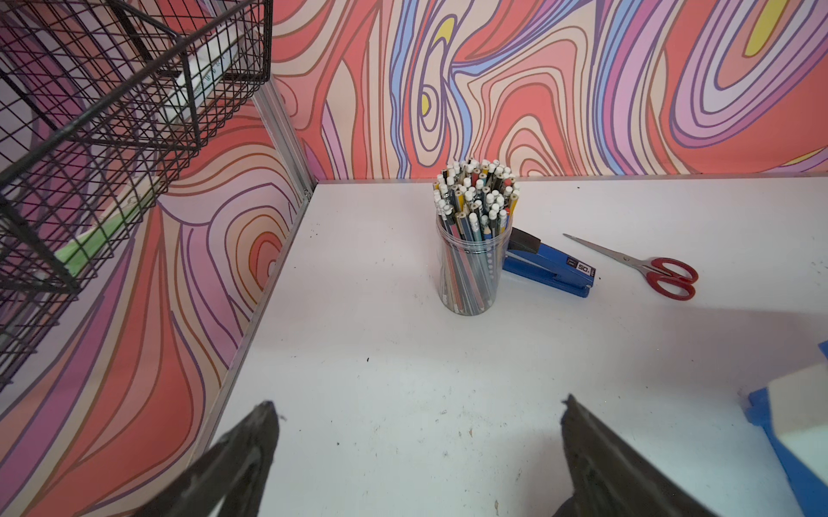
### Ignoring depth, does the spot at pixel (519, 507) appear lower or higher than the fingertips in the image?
lower

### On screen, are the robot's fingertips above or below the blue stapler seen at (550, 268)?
below

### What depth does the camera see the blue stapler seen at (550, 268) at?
around 40.5 cm

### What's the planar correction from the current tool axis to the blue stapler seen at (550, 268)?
right by 18.9 cm; down by 11.2 cm

